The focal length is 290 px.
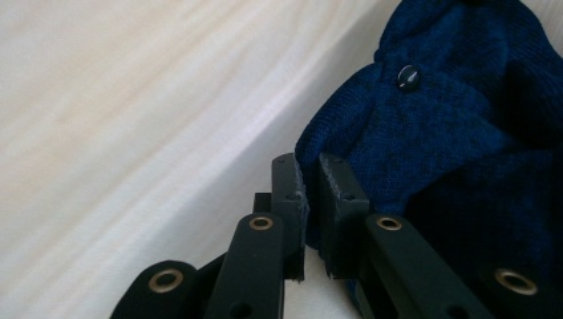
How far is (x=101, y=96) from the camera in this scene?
168 millimetres

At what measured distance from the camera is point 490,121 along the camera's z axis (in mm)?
137

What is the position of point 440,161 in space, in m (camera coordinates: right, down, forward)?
(0.064, 0.001, 0.115)

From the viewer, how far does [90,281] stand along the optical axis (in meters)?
0.136

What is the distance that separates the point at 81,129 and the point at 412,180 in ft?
0.564

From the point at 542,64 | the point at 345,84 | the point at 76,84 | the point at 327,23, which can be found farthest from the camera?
the point at 327,23

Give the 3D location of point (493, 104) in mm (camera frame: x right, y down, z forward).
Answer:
(106, -27, 142)

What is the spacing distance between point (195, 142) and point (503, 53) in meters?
0.164

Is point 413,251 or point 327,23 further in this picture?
point 327,23

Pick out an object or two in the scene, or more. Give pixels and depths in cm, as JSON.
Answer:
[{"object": "small dark button", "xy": [406, 76], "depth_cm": 11.8}]

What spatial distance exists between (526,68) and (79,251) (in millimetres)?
232

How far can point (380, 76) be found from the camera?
0.367ft

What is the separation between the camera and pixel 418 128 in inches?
4.62

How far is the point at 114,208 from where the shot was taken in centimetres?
14.8

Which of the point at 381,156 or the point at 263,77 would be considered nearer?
the point at 381,156

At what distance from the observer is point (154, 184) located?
154 millimetres

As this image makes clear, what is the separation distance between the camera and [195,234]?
148 mm

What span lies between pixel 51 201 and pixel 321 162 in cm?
14.3
